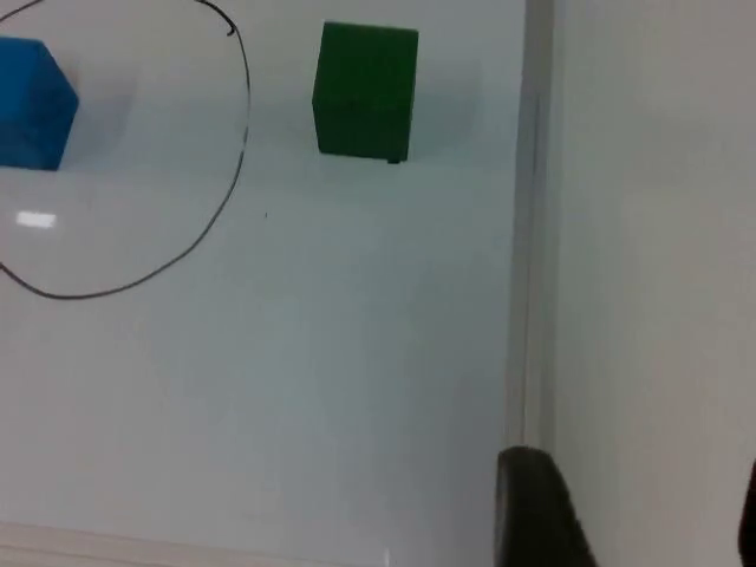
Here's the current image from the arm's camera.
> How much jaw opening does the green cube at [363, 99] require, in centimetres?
Around 5.0cm.
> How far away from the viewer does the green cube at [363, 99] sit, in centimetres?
Around 35.9cm.
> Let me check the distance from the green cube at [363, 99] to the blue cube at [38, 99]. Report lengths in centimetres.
Around 16.9cm.
